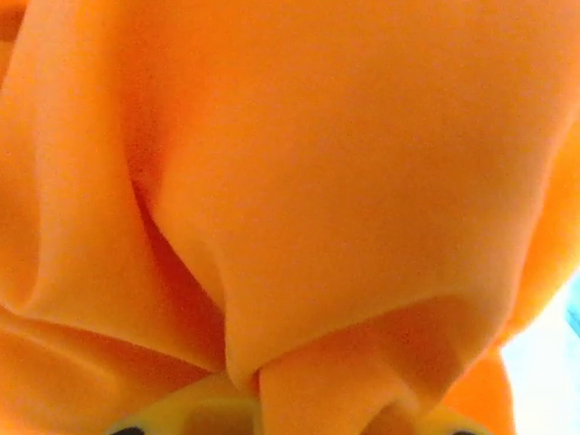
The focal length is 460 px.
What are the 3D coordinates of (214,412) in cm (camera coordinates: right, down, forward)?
(-1.2, 3.0, 7.2)

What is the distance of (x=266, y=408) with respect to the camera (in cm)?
6.9

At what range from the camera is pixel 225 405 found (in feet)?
0.237

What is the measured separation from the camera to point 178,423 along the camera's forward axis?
0.066 metres

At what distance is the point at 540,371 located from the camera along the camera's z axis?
341 mm

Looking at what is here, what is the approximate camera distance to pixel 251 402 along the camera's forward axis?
7.2 cm

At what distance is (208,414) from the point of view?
7.2 cm

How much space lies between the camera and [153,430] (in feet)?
0.209

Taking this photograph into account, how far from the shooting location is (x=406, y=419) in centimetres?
6.7

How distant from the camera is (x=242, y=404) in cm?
7.2
